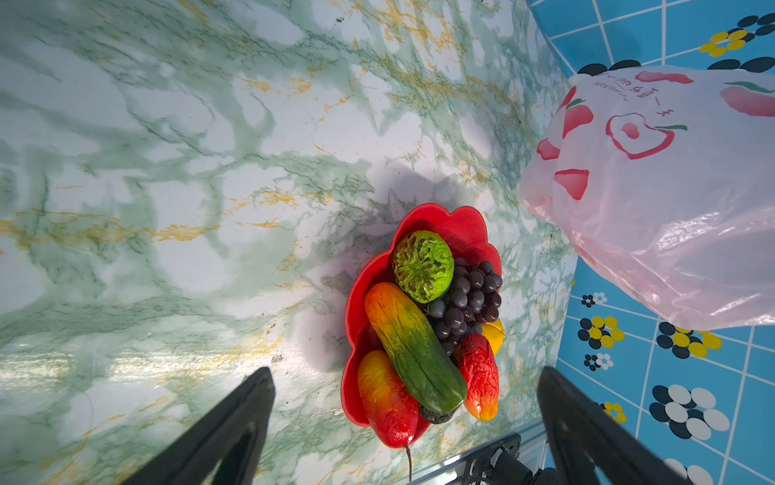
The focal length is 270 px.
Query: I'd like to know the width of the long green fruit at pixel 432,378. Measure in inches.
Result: 1.8 inches
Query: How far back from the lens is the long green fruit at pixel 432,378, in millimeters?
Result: 240 millimeters
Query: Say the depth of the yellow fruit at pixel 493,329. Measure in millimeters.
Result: 341 millimeters
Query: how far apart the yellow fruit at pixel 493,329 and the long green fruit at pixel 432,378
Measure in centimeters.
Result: 13.5 centimeters
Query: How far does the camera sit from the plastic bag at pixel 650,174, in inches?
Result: 9.1 inches
